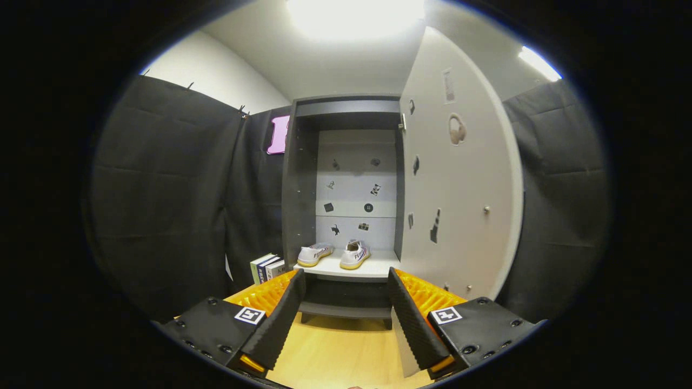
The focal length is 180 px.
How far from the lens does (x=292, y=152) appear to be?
520mm

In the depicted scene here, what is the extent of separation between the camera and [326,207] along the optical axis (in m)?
0.778

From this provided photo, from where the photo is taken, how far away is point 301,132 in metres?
0.576

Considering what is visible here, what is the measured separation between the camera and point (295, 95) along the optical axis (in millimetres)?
2021

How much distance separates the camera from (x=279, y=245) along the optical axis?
929 millimetres

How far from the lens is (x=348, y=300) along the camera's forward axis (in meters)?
0.567

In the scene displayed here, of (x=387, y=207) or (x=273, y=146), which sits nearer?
(x=387, y=207)

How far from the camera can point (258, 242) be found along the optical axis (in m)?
0.938

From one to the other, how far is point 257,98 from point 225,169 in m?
1.332

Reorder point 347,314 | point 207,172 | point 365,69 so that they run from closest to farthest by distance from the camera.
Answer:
point 347,314
point 207,172
point 365,69

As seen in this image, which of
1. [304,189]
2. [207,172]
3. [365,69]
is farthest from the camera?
[365,69]

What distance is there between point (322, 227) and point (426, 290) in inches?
27.80

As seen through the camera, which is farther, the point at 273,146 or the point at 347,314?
the point at 273,146

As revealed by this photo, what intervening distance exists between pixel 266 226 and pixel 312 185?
0.461m

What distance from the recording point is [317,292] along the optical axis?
619 millimetres

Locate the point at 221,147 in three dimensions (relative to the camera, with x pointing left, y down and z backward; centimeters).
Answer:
(89.2, -42.9, -93.9)

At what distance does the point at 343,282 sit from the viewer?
2.349ft

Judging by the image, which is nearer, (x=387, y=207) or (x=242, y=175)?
(x=387, y=207)

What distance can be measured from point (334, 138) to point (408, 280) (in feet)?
2.582

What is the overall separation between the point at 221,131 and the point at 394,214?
1303 mm

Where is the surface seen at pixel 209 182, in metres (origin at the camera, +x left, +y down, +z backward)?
(0.881, -0.138, -0.845)

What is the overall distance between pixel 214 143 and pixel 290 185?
2.990ft

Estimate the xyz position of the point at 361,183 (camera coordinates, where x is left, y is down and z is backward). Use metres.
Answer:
(-0.047, -0.088, -0.766)
